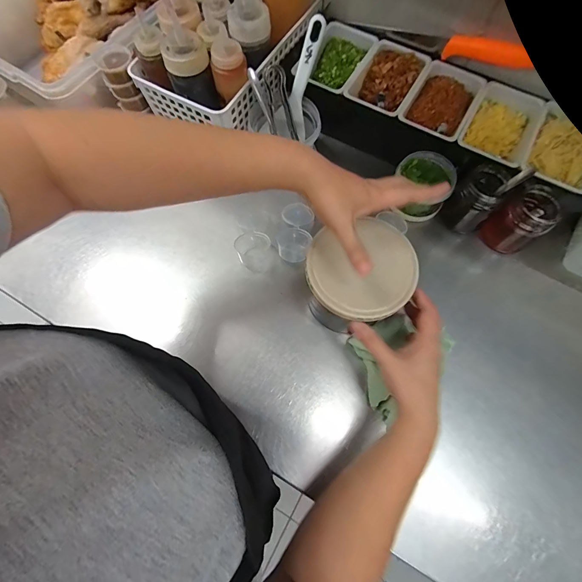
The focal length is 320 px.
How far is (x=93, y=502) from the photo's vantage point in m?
0.150

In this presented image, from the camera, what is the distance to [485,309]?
0.468 meters

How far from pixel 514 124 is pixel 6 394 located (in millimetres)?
655

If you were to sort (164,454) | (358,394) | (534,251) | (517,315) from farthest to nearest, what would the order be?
(534,251) → (517,315) → (358,394) → (164,454)

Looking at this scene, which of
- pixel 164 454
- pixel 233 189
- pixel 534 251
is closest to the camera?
pixel 164 454

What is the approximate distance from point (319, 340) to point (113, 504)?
1.034 feet

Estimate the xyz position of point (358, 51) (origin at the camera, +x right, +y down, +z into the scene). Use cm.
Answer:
(11.2, -39.8, 53.6)

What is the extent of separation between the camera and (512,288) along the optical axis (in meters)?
0.480

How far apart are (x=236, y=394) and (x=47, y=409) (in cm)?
27.3

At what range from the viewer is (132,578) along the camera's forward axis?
0.477 ft

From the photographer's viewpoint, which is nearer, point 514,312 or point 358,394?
point 358,394

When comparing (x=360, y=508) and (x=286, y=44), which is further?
(x=286, y=44)

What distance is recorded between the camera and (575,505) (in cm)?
38.5

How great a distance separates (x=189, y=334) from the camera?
1.507 ft

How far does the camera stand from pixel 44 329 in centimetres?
19.6

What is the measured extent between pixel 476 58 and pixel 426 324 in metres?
0.439

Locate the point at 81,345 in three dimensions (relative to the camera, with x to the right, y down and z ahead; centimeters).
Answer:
(-12.9, 3.4, 19.7)

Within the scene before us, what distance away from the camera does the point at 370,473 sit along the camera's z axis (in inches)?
11.73

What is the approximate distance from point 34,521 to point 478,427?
451 mm

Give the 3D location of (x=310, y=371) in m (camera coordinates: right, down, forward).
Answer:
(0.027, 0.108, 0.431)

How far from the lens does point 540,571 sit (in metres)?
0.362

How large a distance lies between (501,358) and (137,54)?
25.98 inches
